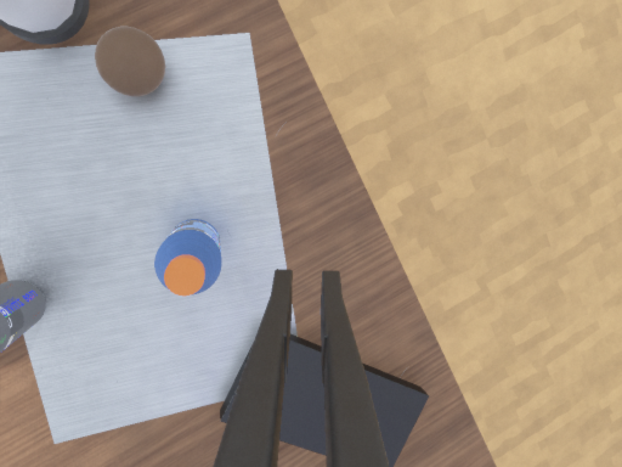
- From where the camera stands, is the spot at pixel (368, 235) or the bottle at (186, 265) closer?
a) the bottle at (186, 265) b) the spot at pixel (368, 235)
- a
- Report the depth value at the spot at pixel (12, 62).
a) 400 mm b) 619 mm c) 957 mm
- a
- When you look at this picture and think about how far things are from the camera, which would you say is nearer, the spot at pixel (447, 348) or the ball at (130, 61)?
a) the spot at pixel (447, 348) b) the ball at (130, 61)
- b
- How far away does the spot at pixel (167, 5) sit from the point where this was shot?
a) 956 mm b) 637 mm c) 424 mm
- c
- What is the distance between the camera and the spot at pixel (209, 41)?
a) 300 mm b) 438 mm
- b
- How far does the spot at pixel (177, 15) lie from the point of view of this shot?
a) 428 mm b) 926 mm c) 198 mm
- a
- Tell me the distance from the viewpoint to the spot at pixel (514, 455).
a) 1414 mm b) 2903 mm
- a
- I'd like to know the distance between the ball at (130, 61) and the bottle at (186, 265).
a) 19 mm b) 200 mm c) 42 mm d) 92 mm
- b
